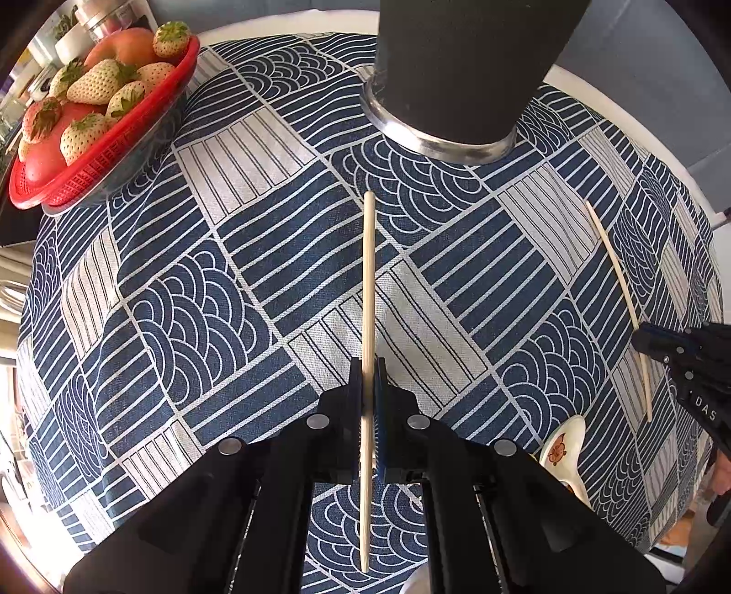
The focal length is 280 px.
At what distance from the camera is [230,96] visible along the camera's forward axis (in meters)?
0.16

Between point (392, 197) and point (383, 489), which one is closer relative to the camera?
point (383, 489)

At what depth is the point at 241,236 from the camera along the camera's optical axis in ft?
0.45

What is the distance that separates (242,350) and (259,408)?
29 mm

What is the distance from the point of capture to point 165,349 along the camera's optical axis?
0.12 m

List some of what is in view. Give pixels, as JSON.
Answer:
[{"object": "pale wooden chopstick", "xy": [368, 274]}]

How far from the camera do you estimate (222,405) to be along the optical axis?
0.391 feet

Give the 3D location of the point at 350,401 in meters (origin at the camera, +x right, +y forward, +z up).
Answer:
(-0.005, 0.087, -0.034)

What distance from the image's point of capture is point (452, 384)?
12.8 centimetres

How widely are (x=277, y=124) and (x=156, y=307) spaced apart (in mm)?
135

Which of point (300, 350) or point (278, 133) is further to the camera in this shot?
point (278, 133)

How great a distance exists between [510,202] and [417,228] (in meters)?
0.07

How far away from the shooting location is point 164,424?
0.11 m

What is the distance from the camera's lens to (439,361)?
13.0cm

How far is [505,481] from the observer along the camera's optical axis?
0.166ft

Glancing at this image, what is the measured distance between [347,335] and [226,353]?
2.40 inches

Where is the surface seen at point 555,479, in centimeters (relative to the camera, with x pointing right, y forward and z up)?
(4.8, 4.7, -4.5)

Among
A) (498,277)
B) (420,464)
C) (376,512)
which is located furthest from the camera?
(498,277)
